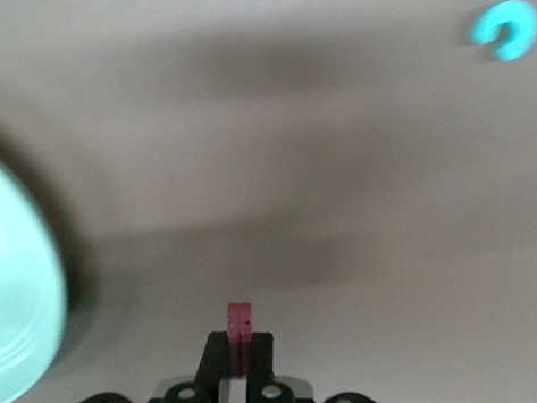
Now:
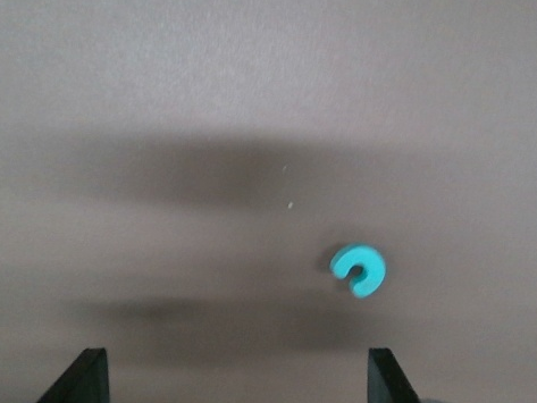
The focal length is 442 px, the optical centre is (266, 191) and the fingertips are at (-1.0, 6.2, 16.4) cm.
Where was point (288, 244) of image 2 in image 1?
[419, 23]
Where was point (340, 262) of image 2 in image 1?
[481, 27]
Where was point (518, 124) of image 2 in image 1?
out of view
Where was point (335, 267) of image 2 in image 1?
[477, 34]
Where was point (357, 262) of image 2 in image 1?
[502, 22]
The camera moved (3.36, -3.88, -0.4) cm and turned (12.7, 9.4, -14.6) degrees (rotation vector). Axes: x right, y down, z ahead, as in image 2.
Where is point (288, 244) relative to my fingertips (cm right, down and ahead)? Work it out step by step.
Same point in image 1: (419, 23)
Lens distortion: small
Corrected for the turn = (419, 23) rotated by (-12.7, -9.4, 14.6) degrees = (359, 163)
Parallax in y = 163 - 244 = -81 px
Pixels from centre = 163 - 191 = -28 px
Depth = (focal length * move down - pixels from centre * move ahead) / parallax = (442 * (-3.88) - (-28) * (-0.4)) / (-81) = (-1714.96 - 11.2) / (-81) = -1726.16 / (-81) = 21.3 cm
Right of the camera = (x - centre x) * depth / focal length = (288 - 266) * 21.3 / 442 = 1.1 cm
Down from the camera = (y - centre y) * depth / focal length = (244 - 191) * 21.3 / 442 = 2.6 cm
From the fingertips = (right, down, depth) - fingertips = (1.1, 2.6, 21.3) - (-1.0, 6.2, 16.4) = (2.1, -3.6, 4.9) cm
Would the fingertips close on that exact spot? no
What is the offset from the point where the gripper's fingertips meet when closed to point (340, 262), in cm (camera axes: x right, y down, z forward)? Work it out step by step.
Same point in image 1: (481, 27)
Lens distortion: small
Corrected for the turn = (481, 27) rotated by (-12.7, -9.4, 14.6) degrees = (409, 181)
Parallax in y = 181 - 262 = -81 px
Pixels from centre = 181 - 191 = -10 px
Depth = (focal length * move down - pixels from centre * move ahead) / parallax = (442 * (-3.88) - (-10) * (-0.4)) / (-81) = (-1714.96 - 4) / (-81) = -1718.96 / (-81) = 21.2 cm
Right of the camera = (x - centre x) * depth / focal length = (340 - 266) * 21.2 / 442 = 3.5 cm
Down from the camera = (y - centre y) * depth / focal length = (262 - 191) * 21.2 / 442 = 3.4 cm
From the fingertips = (right, down, depth) - fingertips = (3.5, 3.4, 21.2) - (-1.0, 6.2, 16.4) = (4.5, -2.8, 4.8) cm
Would the fingertips close on that exact spot? no
